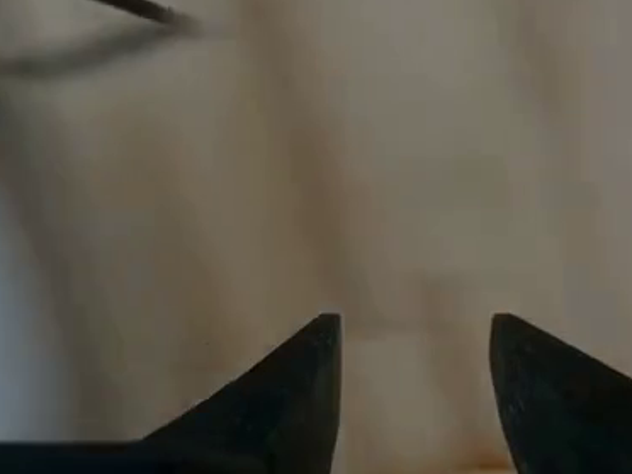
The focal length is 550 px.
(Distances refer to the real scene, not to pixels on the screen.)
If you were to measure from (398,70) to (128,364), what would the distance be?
24.6 cm

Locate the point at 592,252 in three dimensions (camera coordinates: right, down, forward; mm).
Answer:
(147, 8, 278)

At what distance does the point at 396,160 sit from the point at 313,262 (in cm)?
7.5

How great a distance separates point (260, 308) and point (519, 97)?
0.188 metres

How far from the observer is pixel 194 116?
1.072 ft

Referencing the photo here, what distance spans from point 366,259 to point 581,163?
0.126 meters

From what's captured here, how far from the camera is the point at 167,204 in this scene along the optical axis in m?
0.339

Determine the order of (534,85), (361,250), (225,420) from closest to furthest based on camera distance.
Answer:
1. (225,420)
2. (534,85)
3. (361,250)

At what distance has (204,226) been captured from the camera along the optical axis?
0.335 metres

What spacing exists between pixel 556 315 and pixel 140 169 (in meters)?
0.255

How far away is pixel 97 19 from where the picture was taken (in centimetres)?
33.4

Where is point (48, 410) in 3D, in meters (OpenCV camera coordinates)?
(-0.178, 0.116, 0.385)

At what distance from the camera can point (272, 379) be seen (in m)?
0.077

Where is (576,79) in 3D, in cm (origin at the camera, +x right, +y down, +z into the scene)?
(13.3, -8.1, 26.9)

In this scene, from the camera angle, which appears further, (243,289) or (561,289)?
(243,289)

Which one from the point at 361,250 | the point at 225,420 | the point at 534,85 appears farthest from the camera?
the point at 361,250

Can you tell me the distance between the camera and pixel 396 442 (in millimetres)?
322

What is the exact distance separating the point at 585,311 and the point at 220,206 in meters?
0.214

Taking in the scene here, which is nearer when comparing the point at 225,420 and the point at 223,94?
the point at 225,420

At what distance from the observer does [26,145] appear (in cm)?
35.9

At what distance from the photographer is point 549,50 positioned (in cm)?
27.0

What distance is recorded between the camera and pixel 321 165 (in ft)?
1.019

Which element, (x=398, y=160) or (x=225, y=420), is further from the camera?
(x=398, y=160)
